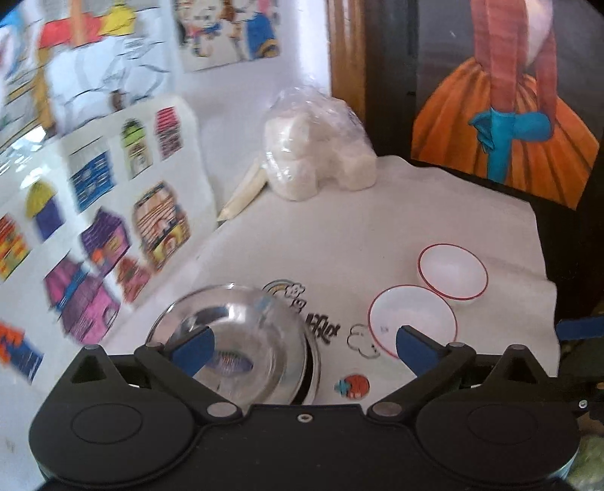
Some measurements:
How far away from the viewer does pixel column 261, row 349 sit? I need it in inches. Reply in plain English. Roughly 10.4 inches from the viewpoint.
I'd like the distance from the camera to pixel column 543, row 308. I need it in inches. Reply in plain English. It's about 10.6 inches away.
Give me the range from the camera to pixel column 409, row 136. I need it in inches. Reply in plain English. I'd say 29.3 inches.
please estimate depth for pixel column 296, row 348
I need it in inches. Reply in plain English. Approximately 9.7 inches.
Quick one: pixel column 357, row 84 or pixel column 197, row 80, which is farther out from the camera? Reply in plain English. Pixel column 357, row 84 sits farther back.
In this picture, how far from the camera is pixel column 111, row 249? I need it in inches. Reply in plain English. 10.5 inches.
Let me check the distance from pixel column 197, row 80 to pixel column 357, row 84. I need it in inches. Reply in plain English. The distance is about 14.0 inches.
